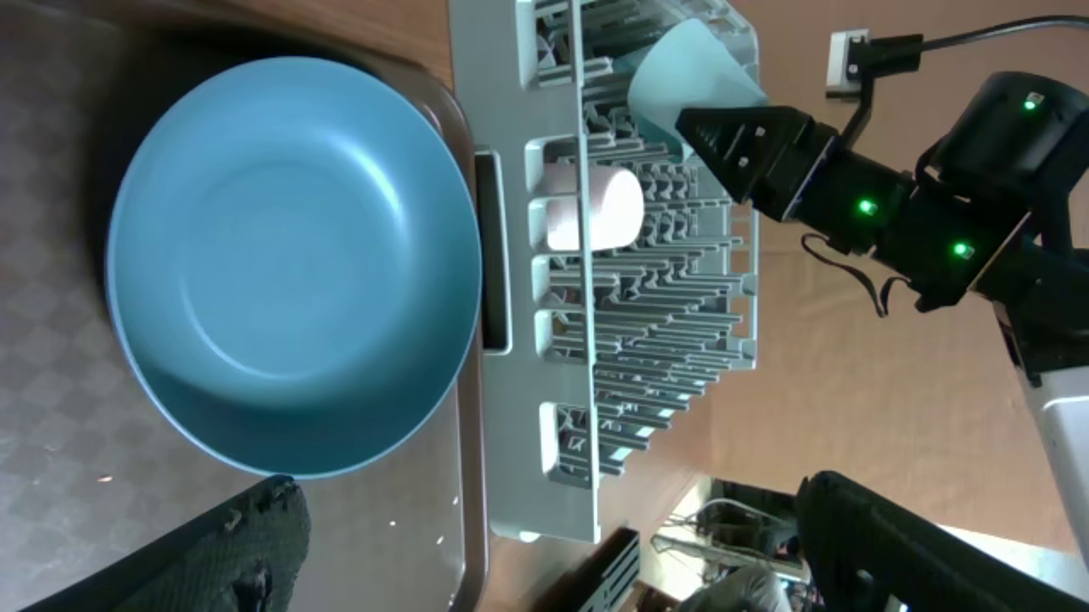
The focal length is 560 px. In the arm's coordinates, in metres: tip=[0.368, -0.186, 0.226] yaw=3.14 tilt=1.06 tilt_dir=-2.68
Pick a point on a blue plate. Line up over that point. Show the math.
Blue plate: at (293, 255)
Where the gripper would land: (54, 368)
Error right in the image ≈ 0.103 m
Error up in the image ≈ 0.047 m
Image right, in the arm's axes = (cos(yaw), sin(yaw)) = (cos(3.14), sin(3.14)) = (-1.000, 0.002)
Image up, in the arm's axes = (-sin(yaw), cos(yaw)) = (-0.002, -1.000)
Move = error right × image right + error up × image up = 0.103 × (-1.000, 0.002) + 0.047 × (-0.002, -1.000) = (-0.103, -0.047) m
Goal = tip + move = (0.368, -0.186) + (-0.103, -0.047) = (0.265, -0.233) m
Distance to move = √((-0.103)² + (-0.047)²) = 0.113 m
Lined up before the move (within 0.02 m)? 0.113 ≥ 0.02, so no
